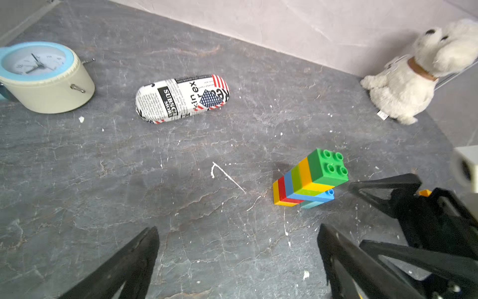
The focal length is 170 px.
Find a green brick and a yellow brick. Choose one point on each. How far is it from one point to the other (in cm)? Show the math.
Green brick: pixel (329, 172), depth ≈ 17.4 cm
Yellow brick: pixel (309, 185), depth ≈ 19.3 cm
Gap in the image plane ≈ 2.1 cm
Depth gap = 19.3 − 17.4 = 1.9 cm
Distance = √(gap in the image plane² + depth gap²) = √(2.1² + 1.9²) = 2.8 cm
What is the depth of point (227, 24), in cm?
47.0
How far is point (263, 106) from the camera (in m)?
0.368
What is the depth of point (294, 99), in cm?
41.1
